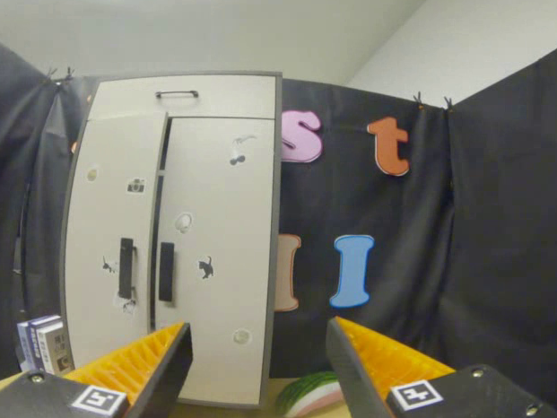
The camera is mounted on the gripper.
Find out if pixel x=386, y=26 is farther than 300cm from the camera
No
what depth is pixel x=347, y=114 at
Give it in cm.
I'd say 111.6cm.
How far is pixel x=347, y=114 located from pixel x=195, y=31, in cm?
Roughly 185.4cm in a straight line.
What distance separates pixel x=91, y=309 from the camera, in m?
Estimated at 0.524m.
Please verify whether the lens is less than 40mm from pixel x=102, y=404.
No
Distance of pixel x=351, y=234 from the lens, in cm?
Roughly 103.6cm from the viewpoint.
